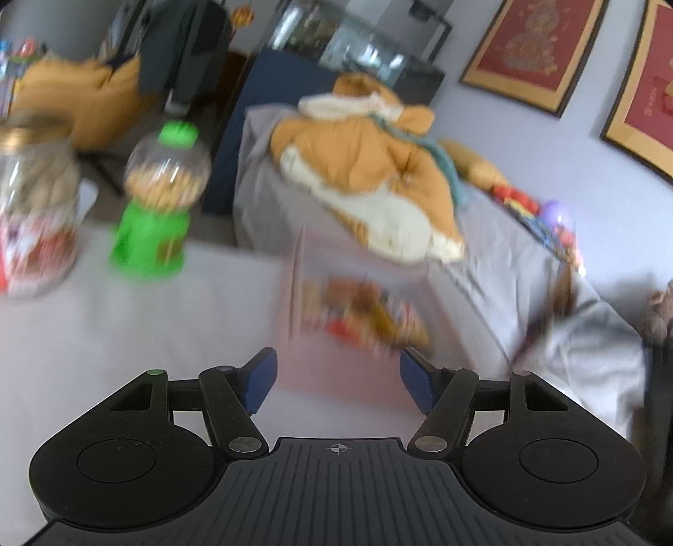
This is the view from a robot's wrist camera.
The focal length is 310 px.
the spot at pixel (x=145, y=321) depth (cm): 23.4
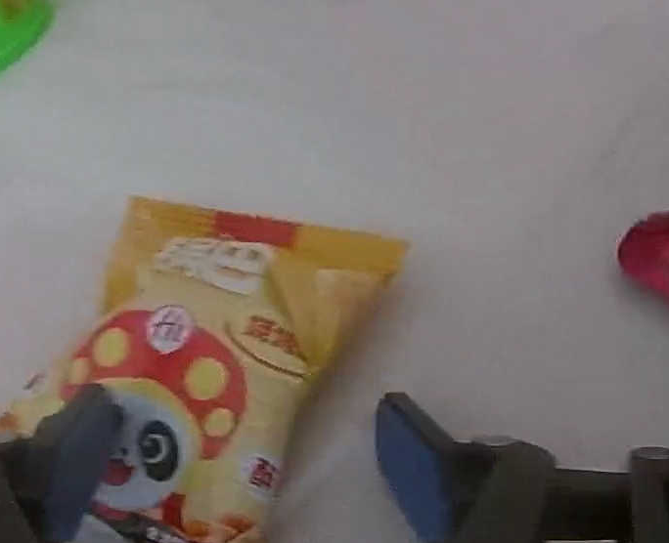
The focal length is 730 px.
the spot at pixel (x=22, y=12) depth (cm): 31.0
